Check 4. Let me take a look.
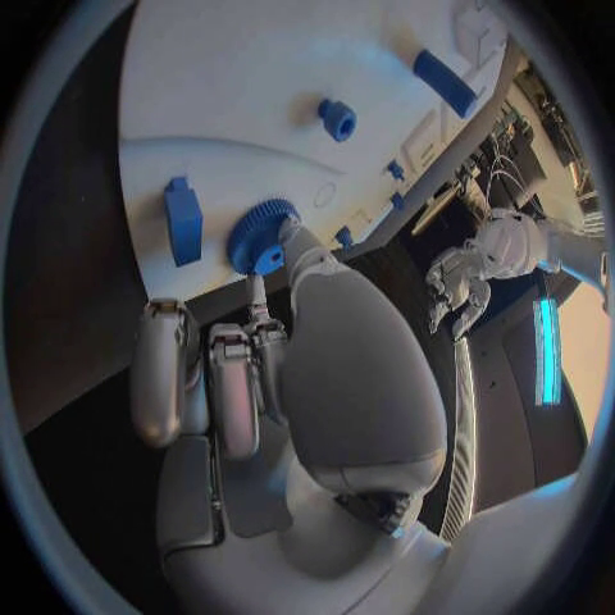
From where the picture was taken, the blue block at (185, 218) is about 5.0 cm away.
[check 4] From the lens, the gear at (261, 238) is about 10.9 cm away.
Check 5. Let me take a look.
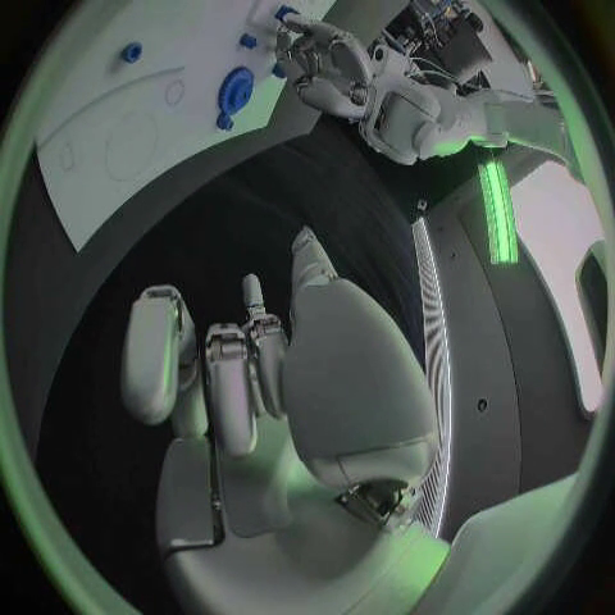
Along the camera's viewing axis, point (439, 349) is 116.3 cm out.
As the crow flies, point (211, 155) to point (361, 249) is 112.6 cm.
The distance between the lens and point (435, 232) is 179.0 cm.
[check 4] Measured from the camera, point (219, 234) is 10.0 cm away.
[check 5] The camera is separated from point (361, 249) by 118.3 cm.
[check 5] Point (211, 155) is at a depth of 23.0 cm.
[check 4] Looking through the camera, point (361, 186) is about 16.3 cm away.
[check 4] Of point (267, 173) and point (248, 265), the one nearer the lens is point (267, 173).
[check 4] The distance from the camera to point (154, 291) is 9.3 cm.
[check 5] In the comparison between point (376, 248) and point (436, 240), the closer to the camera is point (376, 248).
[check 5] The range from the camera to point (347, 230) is 116.2 cm.
